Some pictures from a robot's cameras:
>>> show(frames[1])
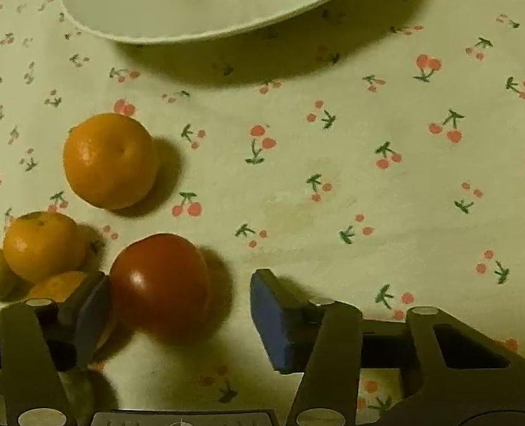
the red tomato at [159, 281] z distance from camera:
15.8 cm
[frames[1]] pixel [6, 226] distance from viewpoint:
21.6 cm
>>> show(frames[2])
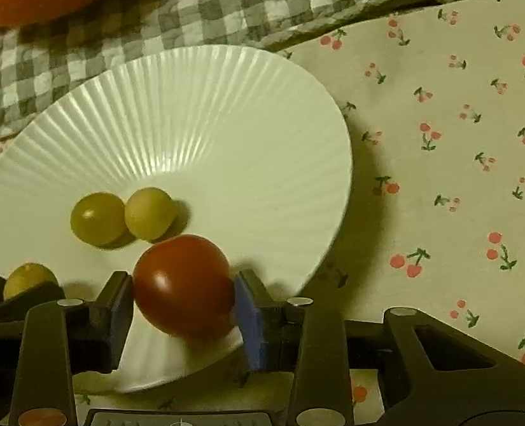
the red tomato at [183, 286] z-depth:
13.7 cm
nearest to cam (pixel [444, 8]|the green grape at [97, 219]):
The green grape at [97, 219]
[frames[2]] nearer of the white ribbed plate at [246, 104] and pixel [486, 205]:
Pixel [486, 205]
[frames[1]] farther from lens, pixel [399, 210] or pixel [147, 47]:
Pixel [147, 47]
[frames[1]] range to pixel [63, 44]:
27.0 cm
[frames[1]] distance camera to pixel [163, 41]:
19.0 cm
